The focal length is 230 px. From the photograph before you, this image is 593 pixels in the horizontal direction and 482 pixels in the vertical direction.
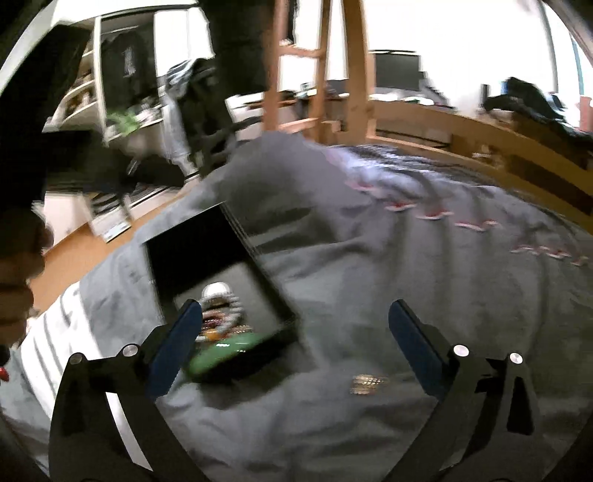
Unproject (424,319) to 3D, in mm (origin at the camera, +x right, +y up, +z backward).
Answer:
(133, -83, -203)

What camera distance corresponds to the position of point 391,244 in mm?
317

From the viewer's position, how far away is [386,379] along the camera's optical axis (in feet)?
0.554

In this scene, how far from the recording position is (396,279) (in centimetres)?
24.6

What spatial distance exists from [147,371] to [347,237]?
0.295 m

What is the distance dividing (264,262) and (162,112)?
2089 mm

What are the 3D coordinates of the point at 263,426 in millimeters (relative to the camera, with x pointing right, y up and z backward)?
(-29, -162, -148)

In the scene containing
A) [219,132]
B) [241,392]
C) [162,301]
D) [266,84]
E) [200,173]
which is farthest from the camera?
[200,173]

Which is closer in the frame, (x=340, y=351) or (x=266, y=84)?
(x=340, y=351)

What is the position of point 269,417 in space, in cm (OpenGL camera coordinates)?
(-2.4, -15.7, -15.6)

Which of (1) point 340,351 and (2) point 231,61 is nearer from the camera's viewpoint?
(1) point 340,351

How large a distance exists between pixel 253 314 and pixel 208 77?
133.9cm

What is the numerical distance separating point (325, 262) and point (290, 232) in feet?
0.212

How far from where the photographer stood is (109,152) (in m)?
0.069

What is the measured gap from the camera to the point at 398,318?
94mm

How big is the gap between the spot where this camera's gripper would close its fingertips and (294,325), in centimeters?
7.6

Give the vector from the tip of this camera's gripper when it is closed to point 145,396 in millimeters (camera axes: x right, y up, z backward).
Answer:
(-45, -9, 86)

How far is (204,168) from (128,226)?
908mm

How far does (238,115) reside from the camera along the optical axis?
5.989 feet

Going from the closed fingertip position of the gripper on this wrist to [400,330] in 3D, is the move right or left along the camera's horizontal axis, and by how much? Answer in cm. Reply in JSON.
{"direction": "right", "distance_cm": 4.6}

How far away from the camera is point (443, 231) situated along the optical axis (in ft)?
0.987

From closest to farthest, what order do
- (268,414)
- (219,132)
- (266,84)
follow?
1. (268,414)
2. (266,84)
3. (219,132)

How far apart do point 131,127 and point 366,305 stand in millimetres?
2110

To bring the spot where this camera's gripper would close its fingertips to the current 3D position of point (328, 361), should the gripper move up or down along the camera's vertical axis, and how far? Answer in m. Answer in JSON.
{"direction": "down", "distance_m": 0.084}

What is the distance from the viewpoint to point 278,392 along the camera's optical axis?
0.179 m

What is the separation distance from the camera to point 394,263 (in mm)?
271

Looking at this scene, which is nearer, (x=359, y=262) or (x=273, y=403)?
(x=273, y=403)
